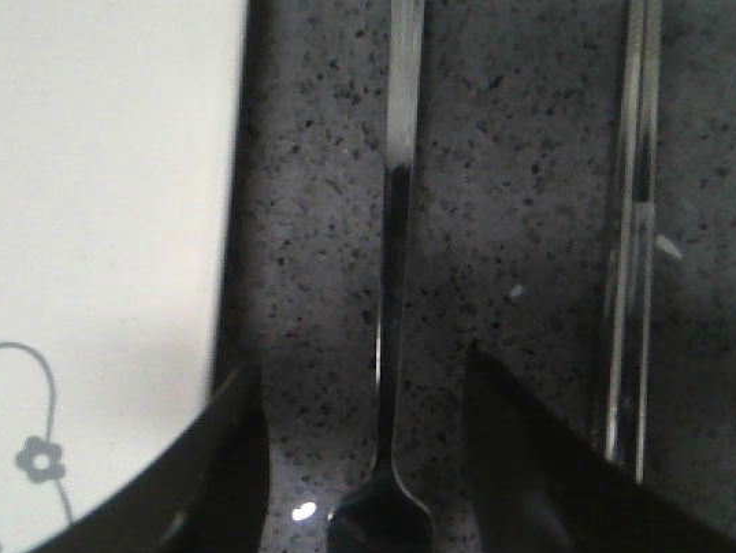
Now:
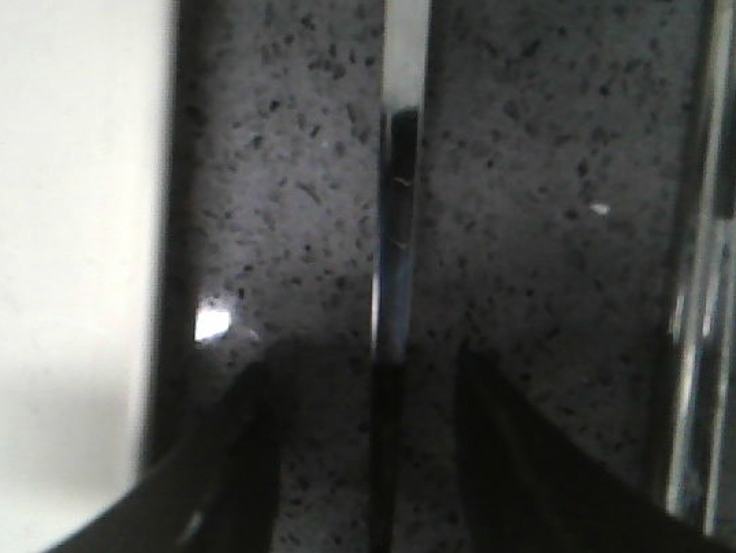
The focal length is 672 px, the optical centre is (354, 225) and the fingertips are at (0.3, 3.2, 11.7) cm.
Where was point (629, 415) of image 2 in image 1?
[577, 355]
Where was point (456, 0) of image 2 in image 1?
[440, 49]
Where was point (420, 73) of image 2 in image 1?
[412, 117]
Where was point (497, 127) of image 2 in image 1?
[472, 139]
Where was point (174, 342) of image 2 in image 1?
[230, 298]
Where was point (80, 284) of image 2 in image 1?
[163, 254]
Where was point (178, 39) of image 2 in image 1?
[241, 77]
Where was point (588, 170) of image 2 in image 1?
[540, 169]
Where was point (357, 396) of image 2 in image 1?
[367, 340]
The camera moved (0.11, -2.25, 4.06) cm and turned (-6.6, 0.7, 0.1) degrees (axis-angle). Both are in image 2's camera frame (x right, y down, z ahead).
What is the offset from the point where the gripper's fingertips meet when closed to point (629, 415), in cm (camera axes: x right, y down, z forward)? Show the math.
Match in image 1: (577, 355)
Lens distortion: small
Without the rotation = (577, 355) rotated by (6.6, -0.7, -0.1) degrees = (565, 275)
Shift in y = 275 − 415 = -140 px
Pixels from centre = 275 − 225 = 50 px
Depth = (focal length × move down − pixels from centre × move ahead) / shift = (672 × (-2.25) − 50 × 4.06) / (-140) = (-1512 − 203) / (-140) = -1715 / (-140) = 12.2 cm
Right of the camera = (x − centre x) × depth / focal length = (629 − 354) × 12.2 / 672 = 5.0 cm
Down from the camera = (y − centre y) × depth / focal length = (415 − 225) × 12.2 / 672 = 3.4 cm
From the fingertips = (right, down, depth) − fingertips = (5.0, 3.4, 12.2) − (0.3, 3.2, 11.7) = (4.7, 0.2, 0.5) cm
Would closing now pinch that exact spot? maybe
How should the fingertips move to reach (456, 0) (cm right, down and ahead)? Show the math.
Match in image 1: (440, 49)
Lens distortion: small
Without the rotation = (440, 49) rotated by (6.6, -0.7, -0.1) degrees = (434, -36)
Shift in y = -36 − 0 = -36 px
Pixels from centre = -36 − 225 = -261 px
Depth = (focal length × move down − pixels from centre × move ahead) / shift = (672 × (-2.25) − (-261) × 4.06) / (-36) = (-1512 − (-1059.66)) / (-36) = -452.34 / (-36) = 12.6 cm
Right of the camera = (x − centre x) × depth / focal length = (456 − 354) × 12.6 / 672 = 1.9 cm
Down from the camera = (y − centre y) × depth / focal length = (0 − 225) × 12.6 / 672 = -4.2 cm
From the fingertips = (right, down, depth) − fingertips = (1.9, -4.2, 12.6) − (0.3, 3.2, 11.7) = (1.6, -7.4, 0.9) cm
Would closing now pinch that exact spot? no
